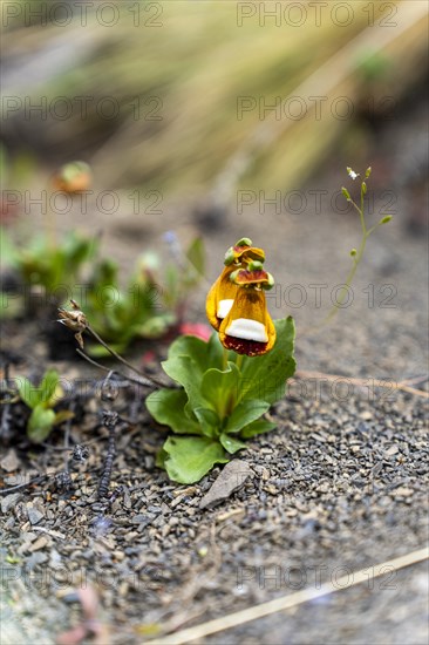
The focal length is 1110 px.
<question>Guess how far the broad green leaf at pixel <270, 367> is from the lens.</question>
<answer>Around 381 millimetres.</answer>
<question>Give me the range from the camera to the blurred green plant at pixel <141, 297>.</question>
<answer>Around 445 millimetres.</answer>
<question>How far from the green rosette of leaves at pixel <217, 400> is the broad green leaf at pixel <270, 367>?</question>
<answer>Around 22 millimetres.</answer>
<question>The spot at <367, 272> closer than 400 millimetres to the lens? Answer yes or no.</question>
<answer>No.</answer>
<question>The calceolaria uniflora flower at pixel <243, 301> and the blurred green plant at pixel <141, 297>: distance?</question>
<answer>Around 105 millimetres.</answer>
